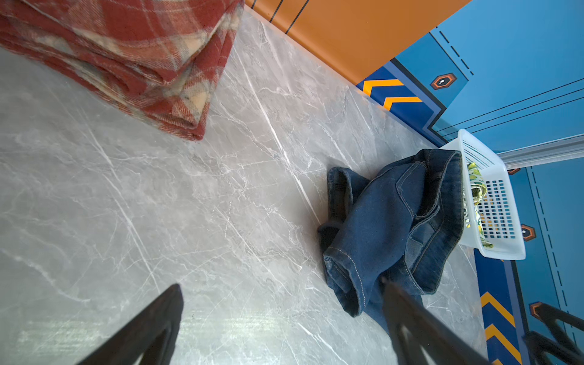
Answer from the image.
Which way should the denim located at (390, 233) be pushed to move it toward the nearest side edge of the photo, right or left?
right
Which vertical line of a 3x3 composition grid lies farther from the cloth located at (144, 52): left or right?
right
